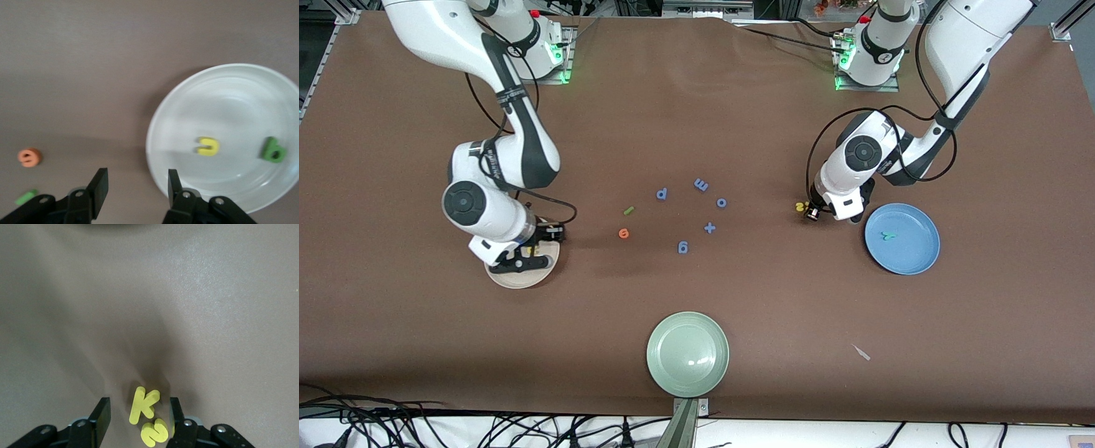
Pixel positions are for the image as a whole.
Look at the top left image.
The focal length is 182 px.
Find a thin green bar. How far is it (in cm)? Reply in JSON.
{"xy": [26, 196], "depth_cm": 26.1}
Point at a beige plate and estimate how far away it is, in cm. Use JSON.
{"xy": [243, 93], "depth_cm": 22.1}
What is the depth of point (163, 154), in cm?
23.4
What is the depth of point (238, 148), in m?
0.24
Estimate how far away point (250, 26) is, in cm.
20.9
